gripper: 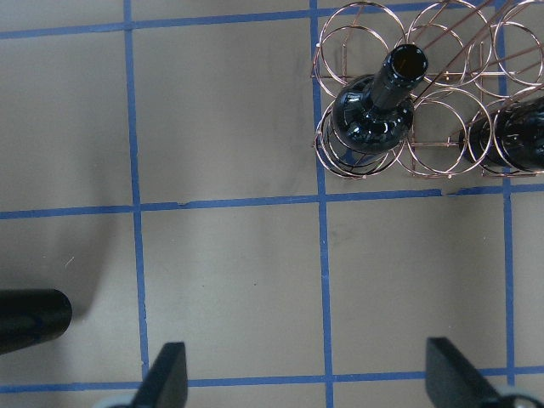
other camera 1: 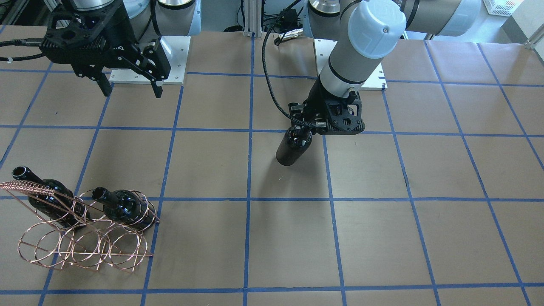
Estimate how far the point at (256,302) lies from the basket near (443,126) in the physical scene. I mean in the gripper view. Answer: 13.1 inches.
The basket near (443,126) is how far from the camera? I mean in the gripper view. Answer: 19.8 inches.
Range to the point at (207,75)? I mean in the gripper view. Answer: 20.1 inches.
